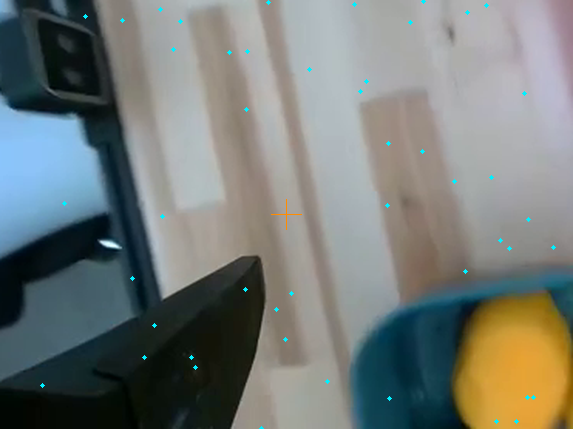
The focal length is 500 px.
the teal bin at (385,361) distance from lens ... 232 millimeters.
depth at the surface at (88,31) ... 300 millimeters.
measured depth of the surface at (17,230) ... 591 millimeters.
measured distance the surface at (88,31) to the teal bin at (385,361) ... 241 millimeters.
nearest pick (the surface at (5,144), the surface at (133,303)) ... The surface at (133,303).
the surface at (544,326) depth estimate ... 204 millimeters.
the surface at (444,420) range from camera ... 264 millimeters.
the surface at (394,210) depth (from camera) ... 267 millimeters.
